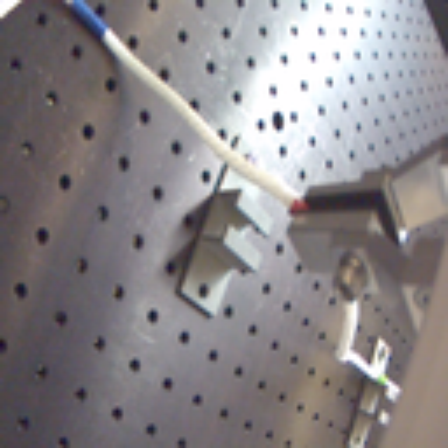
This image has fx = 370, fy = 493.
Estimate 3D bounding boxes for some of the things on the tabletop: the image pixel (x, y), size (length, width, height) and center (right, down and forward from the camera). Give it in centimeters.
1. gray plastic bracket: [222, 246], [6.8, 3.2, 2.9], [0.3, 0.9, 22.4] cm

